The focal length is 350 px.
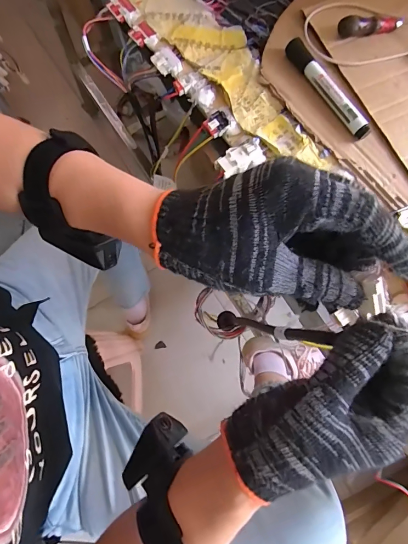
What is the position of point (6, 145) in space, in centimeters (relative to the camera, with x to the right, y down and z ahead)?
(-13.6, -8.7, 23.9)

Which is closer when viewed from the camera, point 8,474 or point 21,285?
point 8,474

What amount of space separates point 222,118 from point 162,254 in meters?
0.226

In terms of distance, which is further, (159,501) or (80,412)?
(80,412)

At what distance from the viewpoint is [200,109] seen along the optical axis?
0.382m

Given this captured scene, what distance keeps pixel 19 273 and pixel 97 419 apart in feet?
0.827

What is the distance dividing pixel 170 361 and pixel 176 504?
0.829 m

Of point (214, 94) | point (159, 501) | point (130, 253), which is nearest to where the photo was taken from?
point (159, 501)

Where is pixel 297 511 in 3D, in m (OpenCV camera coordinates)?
(0.108, 0.277, 0.401)

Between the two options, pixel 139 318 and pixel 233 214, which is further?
pixel 139 318

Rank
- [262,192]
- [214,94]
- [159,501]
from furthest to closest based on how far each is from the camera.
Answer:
[214,94], [159,501], [262,192]

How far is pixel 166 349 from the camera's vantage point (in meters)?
1.076

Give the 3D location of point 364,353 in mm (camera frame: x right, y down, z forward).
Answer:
(91, 46, 195)

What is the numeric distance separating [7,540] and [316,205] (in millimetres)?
255

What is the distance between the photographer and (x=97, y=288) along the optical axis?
3.719 ft

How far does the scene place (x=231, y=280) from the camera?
0.197 metres

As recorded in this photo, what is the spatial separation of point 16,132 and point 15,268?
0.362m

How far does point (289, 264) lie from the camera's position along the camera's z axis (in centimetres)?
19.3

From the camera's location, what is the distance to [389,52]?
396 millimetres

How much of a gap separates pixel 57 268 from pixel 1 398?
0.325 metres

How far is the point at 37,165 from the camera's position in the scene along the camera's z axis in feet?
0.778

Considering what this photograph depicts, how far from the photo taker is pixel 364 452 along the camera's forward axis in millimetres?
193

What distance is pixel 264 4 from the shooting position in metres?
0.446
